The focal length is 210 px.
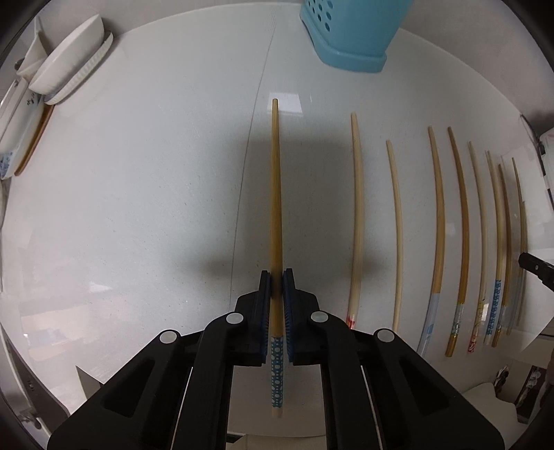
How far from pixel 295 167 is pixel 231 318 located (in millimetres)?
102

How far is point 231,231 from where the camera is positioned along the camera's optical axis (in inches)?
5.13

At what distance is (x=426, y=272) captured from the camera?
0.411ft

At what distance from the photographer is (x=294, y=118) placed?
142 millimetres

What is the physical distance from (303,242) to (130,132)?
0.575ft

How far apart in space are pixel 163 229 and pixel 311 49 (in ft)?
0.709

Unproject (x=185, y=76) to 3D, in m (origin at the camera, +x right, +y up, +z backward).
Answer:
(-0.086, 0.146, -0.152)

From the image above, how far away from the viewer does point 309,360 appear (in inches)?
2.48

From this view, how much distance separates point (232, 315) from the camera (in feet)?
0.244

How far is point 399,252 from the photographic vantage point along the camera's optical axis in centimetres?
12.8

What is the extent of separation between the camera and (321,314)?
7.5cm

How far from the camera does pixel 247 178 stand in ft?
0.444

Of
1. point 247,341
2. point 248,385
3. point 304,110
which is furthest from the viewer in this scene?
point 304,110

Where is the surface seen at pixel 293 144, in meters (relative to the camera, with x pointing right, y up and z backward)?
(0.013, 0.059, -0.139)

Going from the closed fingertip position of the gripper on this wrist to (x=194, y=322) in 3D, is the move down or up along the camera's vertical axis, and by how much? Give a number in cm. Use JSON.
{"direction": "down", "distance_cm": 2.6}

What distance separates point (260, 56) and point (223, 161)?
123 millimetres

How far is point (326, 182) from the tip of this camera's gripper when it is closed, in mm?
74

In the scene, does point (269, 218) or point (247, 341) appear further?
point (269, 218)

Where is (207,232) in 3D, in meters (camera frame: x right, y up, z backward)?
(-0.043, -0.002, -0.130)

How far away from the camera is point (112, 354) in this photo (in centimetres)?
11.6

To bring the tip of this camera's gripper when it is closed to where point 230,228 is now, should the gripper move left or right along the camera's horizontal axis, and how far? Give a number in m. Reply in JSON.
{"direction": "left", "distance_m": 0.028}

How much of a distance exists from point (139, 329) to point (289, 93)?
8.50 inches

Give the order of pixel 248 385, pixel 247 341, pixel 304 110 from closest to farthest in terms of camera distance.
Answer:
pixel 247 341 < pixel 248 385 < pixel 304 110

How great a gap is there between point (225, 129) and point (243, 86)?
0.155 ft

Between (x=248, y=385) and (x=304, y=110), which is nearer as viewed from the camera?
(x=248, y=385)

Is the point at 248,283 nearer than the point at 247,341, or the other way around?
the point at 247,341

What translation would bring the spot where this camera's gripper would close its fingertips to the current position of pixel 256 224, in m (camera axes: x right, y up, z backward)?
(-0.011, 0.037, 0.000)
